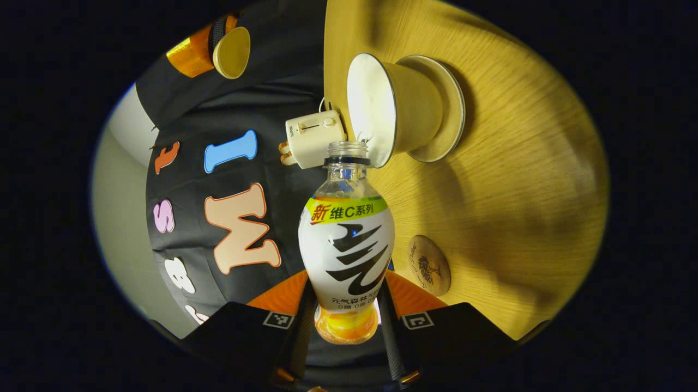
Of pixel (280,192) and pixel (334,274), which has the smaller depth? pixel (334,274)
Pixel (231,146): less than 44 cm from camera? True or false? false
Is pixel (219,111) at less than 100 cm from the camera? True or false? true
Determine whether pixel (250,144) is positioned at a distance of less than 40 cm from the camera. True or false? false
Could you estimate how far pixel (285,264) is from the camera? ~54.8 cm
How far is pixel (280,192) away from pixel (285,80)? ~58.5 cm
